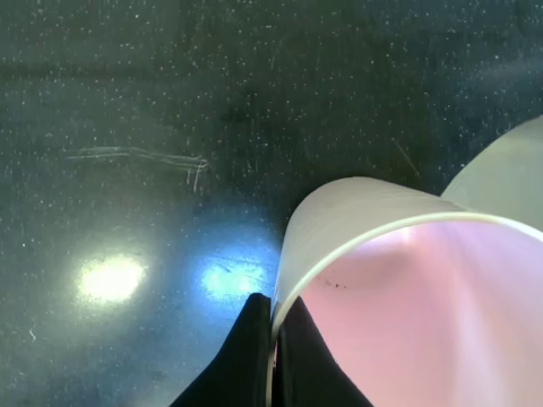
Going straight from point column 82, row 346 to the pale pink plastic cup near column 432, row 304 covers 0.144 m.
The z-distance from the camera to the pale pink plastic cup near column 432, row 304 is 0.142 m.
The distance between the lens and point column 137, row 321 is 0.152 m.
